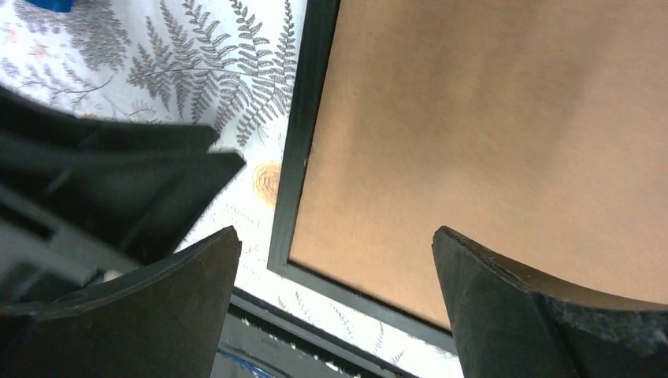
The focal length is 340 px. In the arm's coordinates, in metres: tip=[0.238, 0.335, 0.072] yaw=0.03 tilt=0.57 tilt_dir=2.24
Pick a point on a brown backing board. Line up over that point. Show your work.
Brown backing board: at (490, 135)
Going straight down, the gripper lands at: (374, 182)
Offset right in the image ≈ 0.058 m
Offset up in the image ≈ 0.034 m
Image right, in the arm's axes = (cos(yaw), sin(yaw)) = (cos(0.03), sin(0.03)) = (1.000, 0.030)
Image up, in the arm's axes = (-sin(yaw), cos(yaw)) = (-0.030, 1.000)
Move = offset right * image right + offset up * image up = 0.058 * (1.000, 0.030) + 0.034 * (-0.030, 1.000) = (0.057, 0.036) m
Target = tip + move = (0.238, 0.335) + (0.057, 0.036) = (0.295, 0.371) m
Distance to move = sqrt(0.057^2 + 0.036^2) = 0.067 m
Lined up before moving (within 0.02 m)? 0.067 >= 0.02, so no
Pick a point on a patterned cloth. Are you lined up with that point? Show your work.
Patterned cloth: at (170, 61)
Going straight down, the gripper lands at: (374, 182)
Offset right in the image ≈ -0.148 m
Offset up in the image ≈ 0.066 m
Image right, in the arm's axes = (cos(yaw), sin(yaw)) = (cos(0.03), sin(0.03)) = (1.000, 0.030)
Image up, in the arm's axes = (-sin(yaw), cos(yaw)) = (-0.030, 1.000)
Move = offset right * image right + offset up * image up = -0.148 * (1.000, 0.030) + 0.066 * (-0.030, 1.000) = (-0.150, 0.062) m
Target = tip + move = (0.238, 0.335) + (-0.150, 0.062) = (0.088, 0.397) m
Distance to move = sqrt((-0.150)^2 + 0.062^2) = 0.162 m
Lined up (within 0.02 m)? 0.162 >= 0.02, so no
